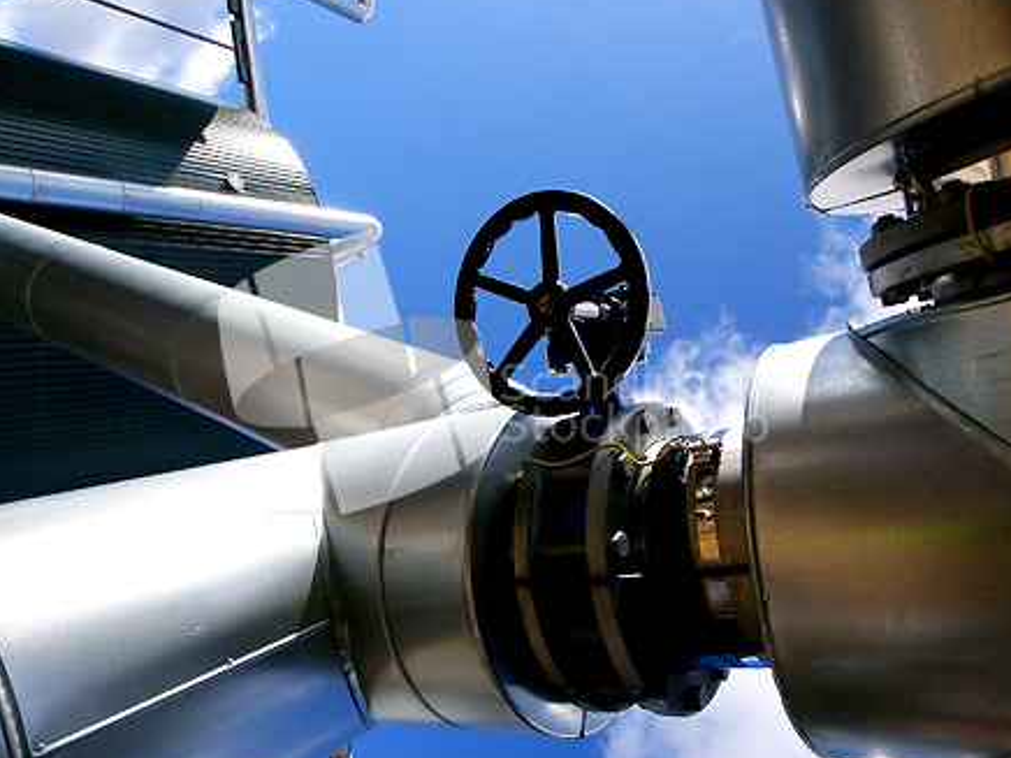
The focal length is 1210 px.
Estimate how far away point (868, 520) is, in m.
1.66
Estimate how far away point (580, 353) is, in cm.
215.1
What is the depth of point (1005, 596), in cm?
156.5
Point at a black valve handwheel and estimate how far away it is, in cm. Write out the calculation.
Position in the image: (557, 302)
Opposite edges: (541, 191), (576, 411)
Size in pixels = √((576 - 541)² + (411 - 191)²) = 223 px
Actual size ≈ 40.0 cm
Depth = focal length · actual size / size in pixels = 1210 · 40.0 / 223 = 217.0 cm
